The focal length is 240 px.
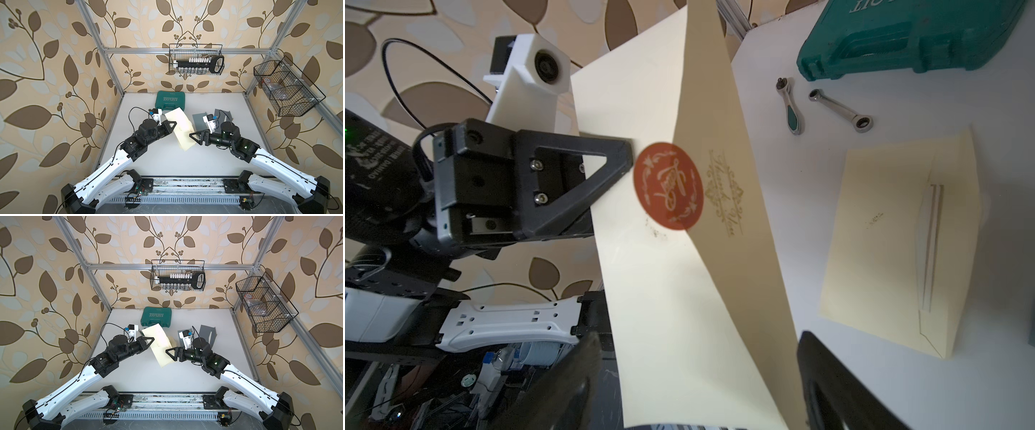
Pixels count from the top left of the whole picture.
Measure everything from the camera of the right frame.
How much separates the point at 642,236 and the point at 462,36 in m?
0.623

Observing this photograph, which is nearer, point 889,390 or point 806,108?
point 889,390

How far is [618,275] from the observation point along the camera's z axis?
0.485 ft

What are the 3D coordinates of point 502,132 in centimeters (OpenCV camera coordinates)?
(-13.1, -5.0, 16.3)

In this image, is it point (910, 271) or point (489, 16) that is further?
point (489, 16)

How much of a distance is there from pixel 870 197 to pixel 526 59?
37.1cm

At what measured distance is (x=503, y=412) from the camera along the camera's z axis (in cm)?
6.1

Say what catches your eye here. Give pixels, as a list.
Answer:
- round red seal (667, 185)

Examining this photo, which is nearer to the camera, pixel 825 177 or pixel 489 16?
pixel 825 177

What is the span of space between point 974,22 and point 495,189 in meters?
0.460

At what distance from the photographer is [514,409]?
0.209 ft

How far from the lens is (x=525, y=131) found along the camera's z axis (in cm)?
16.5

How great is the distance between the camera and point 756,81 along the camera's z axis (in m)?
0.571

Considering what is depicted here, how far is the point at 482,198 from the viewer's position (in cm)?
15.6

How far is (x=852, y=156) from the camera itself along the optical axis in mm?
334

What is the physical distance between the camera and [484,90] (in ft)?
1.651

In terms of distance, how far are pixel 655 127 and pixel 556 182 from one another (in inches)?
3.43

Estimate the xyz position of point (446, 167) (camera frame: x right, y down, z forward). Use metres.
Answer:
(-0.155, -0.025, 0.150)
